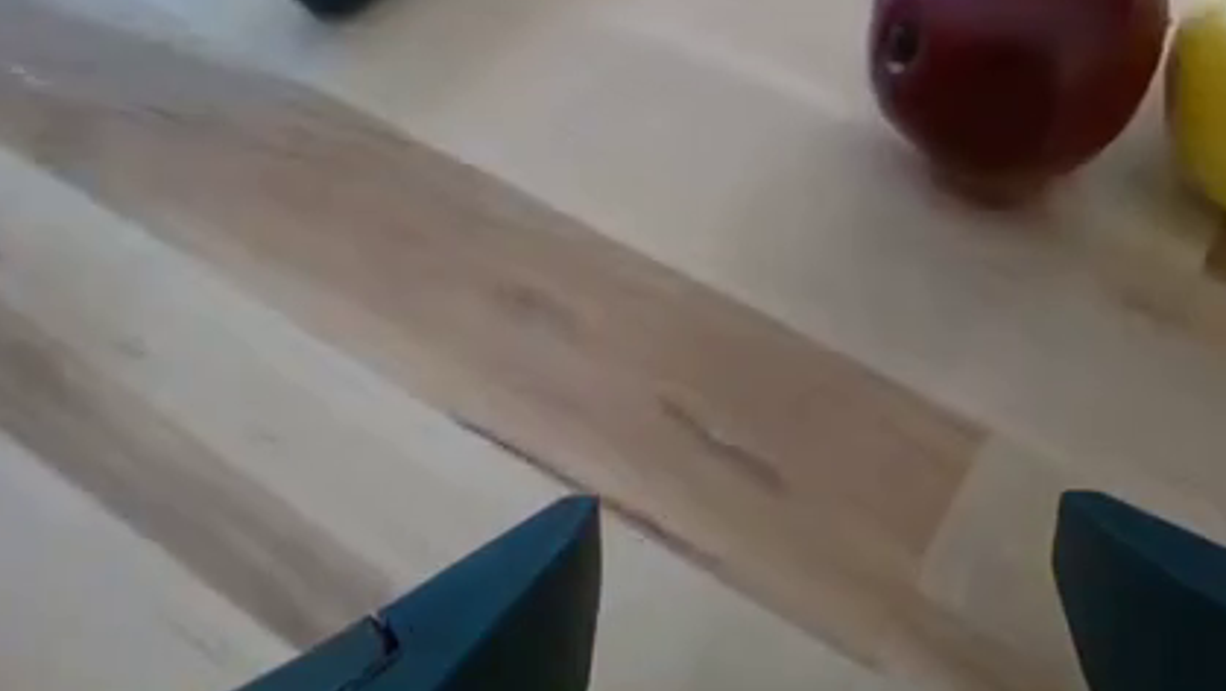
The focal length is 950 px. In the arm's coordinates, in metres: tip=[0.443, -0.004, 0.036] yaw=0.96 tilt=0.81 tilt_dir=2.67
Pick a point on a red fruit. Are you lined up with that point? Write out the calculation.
Red fruit: at (1019, 1)
Where the gripper would land if lowered straight down: (864, 600)
Error right in the image ≈ 0.029 m
Error up in the image ≈ 0.082 m
Image right, in the arm's axes = (cos(yaw), sin(yaw)) = (cos(0.96), sin(0.96)) = (0.574, 0.819)
Image up, in the arm's axes = (-sin(yaw), cos(yaw)) = (-0.819, 0.574)
Move = error right * image right + error up * image up = 0.029 * (0.574, 0.819) + 0.082 * (-0.819, 0.574) = (-0.051, 0.071) m
Goal = tip + move = (0.443, -0.004) + (-0.051, 0.071) = (0.392, 0.067) m
Length of the move = sqrt((-0.051)^2 + 0.071^2) = 0.087 m
Lined up (within 0.02 m)? 0.087 >= 0.02, so no
